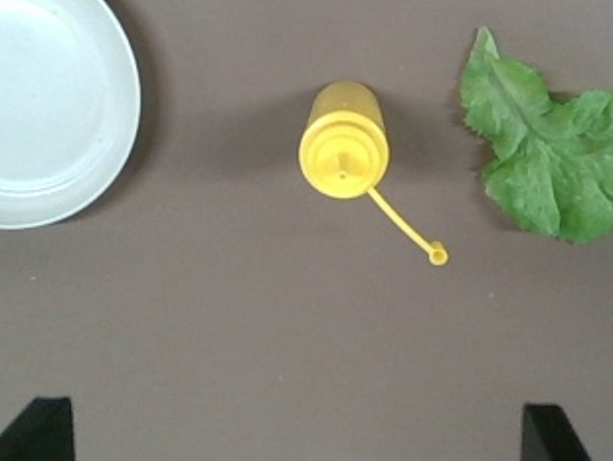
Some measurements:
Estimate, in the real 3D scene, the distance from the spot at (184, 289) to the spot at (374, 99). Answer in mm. 205 millimetres
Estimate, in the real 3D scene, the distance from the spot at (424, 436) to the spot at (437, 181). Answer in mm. 209 millimetres
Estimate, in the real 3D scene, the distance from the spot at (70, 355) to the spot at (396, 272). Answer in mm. 260 millimetres
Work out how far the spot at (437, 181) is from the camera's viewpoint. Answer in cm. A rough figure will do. 55 centimetres
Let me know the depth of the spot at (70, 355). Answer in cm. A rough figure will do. 62 centimetres
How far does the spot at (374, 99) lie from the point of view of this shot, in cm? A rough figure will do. 52 centimetres
